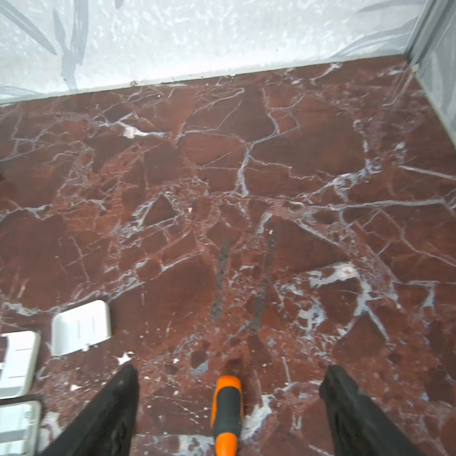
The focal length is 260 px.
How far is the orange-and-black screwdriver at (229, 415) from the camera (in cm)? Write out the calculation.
Physical size ≈ 2.6 cm
Edge pixels: (211, 414), (242, 416)
Apparent size = sqrt((242 - 211)^2 + (416 - 414)^2) = 31 px
Distance from the camera = focal length * physical size / apparent size = 260 * 2.6 / 31 = 21.8 cm
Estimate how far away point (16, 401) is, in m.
0.244
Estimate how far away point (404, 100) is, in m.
0.367
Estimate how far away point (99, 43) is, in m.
0.419
